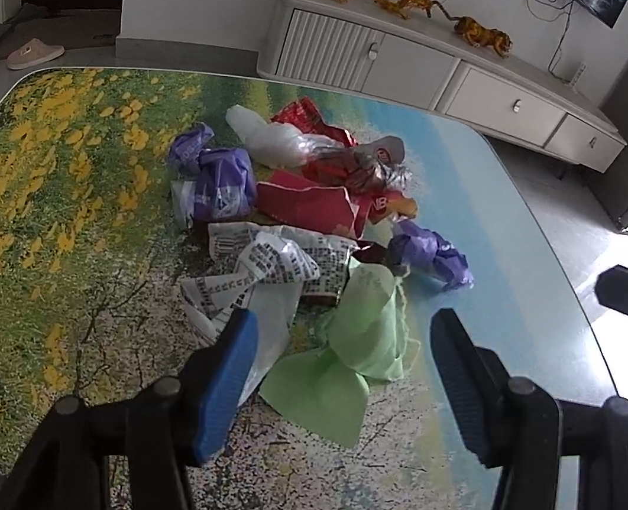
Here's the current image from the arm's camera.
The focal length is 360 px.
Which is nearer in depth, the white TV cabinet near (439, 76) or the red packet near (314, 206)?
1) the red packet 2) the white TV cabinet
1
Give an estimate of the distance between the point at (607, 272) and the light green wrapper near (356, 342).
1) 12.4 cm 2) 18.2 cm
1
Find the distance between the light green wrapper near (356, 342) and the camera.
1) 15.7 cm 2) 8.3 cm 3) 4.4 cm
1
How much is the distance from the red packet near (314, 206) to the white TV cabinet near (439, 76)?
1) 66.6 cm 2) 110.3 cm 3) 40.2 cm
2
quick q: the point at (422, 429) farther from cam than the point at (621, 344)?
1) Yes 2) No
2
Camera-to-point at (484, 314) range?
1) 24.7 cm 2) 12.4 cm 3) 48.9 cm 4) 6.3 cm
1
